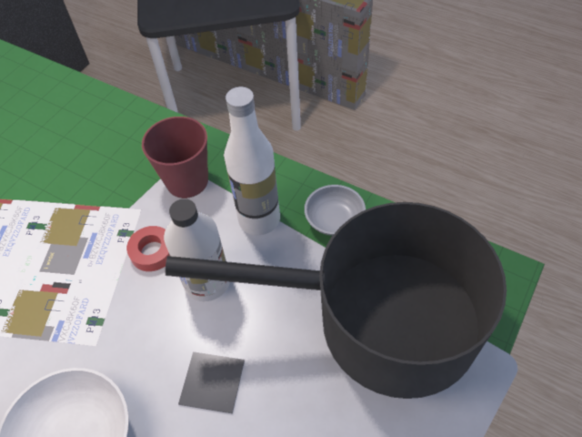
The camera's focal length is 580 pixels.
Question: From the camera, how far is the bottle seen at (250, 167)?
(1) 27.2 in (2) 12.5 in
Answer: (1) 27.2 in

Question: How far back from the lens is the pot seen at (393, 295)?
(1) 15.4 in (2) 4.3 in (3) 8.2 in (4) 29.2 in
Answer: (4) 29.2 in

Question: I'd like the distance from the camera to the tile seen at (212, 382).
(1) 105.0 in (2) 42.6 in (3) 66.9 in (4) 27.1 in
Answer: (4) 27.1 in

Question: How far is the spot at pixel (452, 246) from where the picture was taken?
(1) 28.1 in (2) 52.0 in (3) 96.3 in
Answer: (1) 28.1 in

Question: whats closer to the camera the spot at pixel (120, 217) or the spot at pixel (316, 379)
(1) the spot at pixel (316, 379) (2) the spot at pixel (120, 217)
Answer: (1) the spot at pixel (316, 379)

